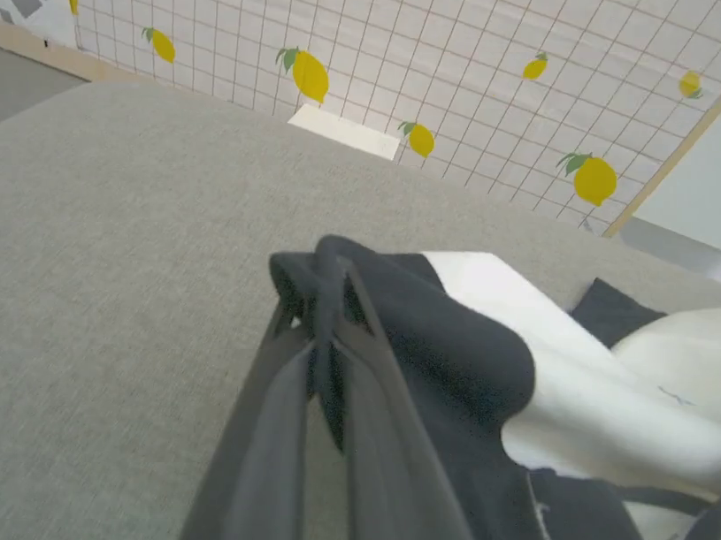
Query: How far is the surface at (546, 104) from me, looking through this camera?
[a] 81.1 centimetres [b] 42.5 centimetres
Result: [a] 81.1 centimetres
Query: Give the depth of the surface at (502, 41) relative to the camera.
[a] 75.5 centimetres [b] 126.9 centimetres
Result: [a] 75.5 centimetres
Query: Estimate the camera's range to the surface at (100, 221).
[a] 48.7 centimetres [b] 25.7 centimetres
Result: [b] 25.7 centimetres
